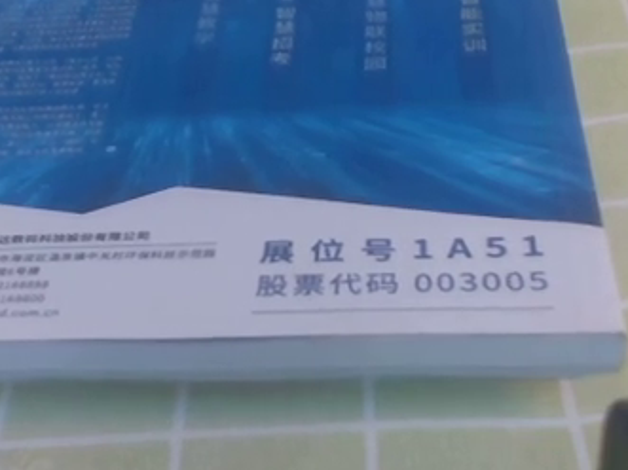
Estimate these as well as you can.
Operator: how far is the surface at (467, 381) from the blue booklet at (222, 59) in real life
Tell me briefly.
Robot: Roughly 5.2 in.
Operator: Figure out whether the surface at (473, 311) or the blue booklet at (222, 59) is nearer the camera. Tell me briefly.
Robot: Closer: the surface at (473, 311)
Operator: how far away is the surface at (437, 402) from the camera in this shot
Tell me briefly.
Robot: It's 11.2 in away.
